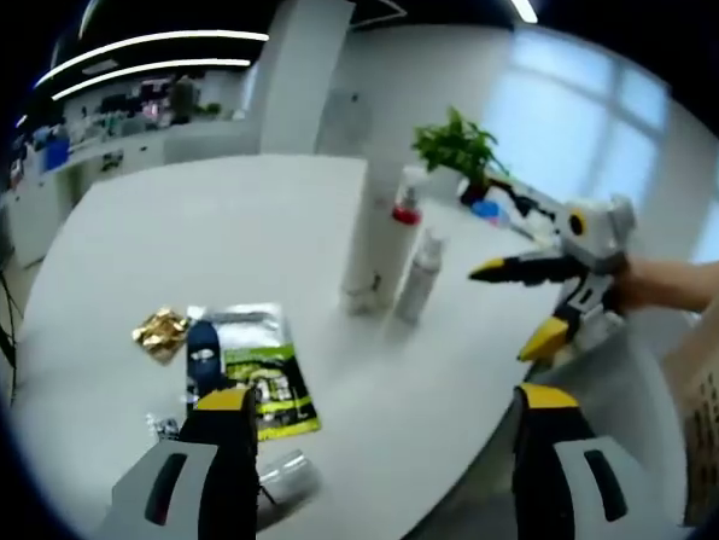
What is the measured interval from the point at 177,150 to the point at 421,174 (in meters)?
1.250

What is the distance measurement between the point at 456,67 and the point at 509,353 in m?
2.696

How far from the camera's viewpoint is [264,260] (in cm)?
36.3

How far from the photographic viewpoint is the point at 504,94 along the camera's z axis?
1603mm

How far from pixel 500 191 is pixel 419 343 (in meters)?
0.838

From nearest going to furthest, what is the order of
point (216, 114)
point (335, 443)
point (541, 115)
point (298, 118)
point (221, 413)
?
point (221, 413), point (335, 443), point (541, 115), point (298, 118), point (216, 114)

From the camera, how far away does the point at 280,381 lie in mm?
211

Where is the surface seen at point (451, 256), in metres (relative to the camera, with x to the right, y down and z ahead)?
(0.194, -0.029, 0.517)

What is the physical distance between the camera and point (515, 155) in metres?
1.743

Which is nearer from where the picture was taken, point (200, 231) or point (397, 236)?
point (397, 236)

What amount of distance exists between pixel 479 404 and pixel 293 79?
2.894 metres

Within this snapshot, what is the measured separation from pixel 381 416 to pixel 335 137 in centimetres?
347.0

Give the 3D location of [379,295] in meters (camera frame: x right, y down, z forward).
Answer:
(0.025, 0.032, 0.320)

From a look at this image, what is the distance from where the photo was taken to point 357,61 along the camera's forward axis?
2522 mm

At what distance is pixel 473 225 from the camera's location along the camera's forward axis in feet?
2.484

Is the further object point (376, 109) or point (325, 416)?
point (376, 109)

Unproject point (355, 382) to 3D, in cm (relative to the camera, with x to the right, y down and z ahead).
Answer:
(-0.5, 10.8, 23.1)

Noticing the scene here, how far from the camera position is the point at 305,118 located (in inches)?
97.10

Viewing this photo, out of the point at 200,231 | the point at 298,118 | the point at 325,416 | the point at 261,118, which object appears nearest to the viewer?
the point at 325,416

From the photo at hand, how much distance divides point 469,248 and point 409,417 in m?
0.480

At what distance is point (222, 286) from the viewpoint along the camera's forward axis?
29.7 centimetres

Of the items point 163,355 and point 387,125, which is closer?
point 163,355

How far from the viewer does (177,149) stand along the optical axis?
32.57 inches
